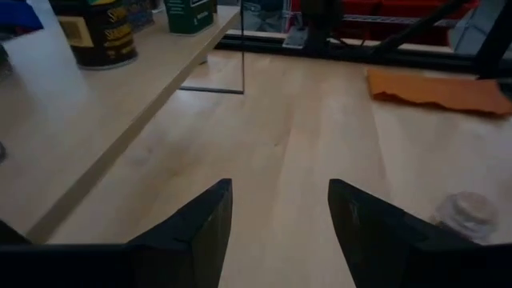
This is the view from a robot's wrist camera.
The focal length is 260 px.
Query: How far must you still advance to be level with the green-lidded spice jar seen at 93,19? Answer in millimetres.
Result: 109 millimetres
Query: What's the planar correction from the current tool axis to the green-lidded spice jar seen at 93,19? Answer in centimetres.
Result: Left 12.9 centimetres, then up 7.9 centimetres
